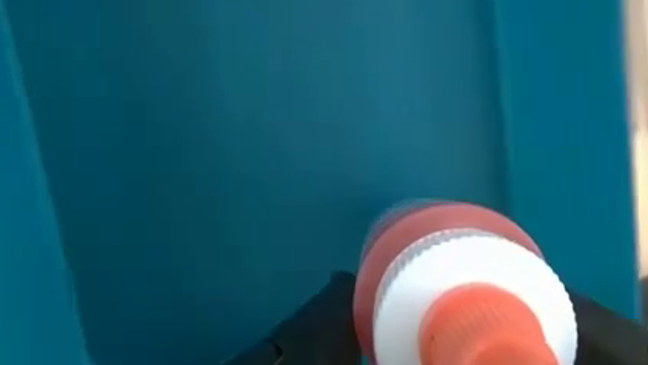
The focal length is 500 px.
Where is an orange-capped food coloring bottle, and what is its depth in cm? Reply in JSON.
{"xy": [465, 324], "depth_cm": 6.7}
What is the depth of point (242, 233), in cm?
18.3
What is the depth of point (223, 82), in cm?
17.5
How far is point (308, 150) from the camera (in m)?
0.182
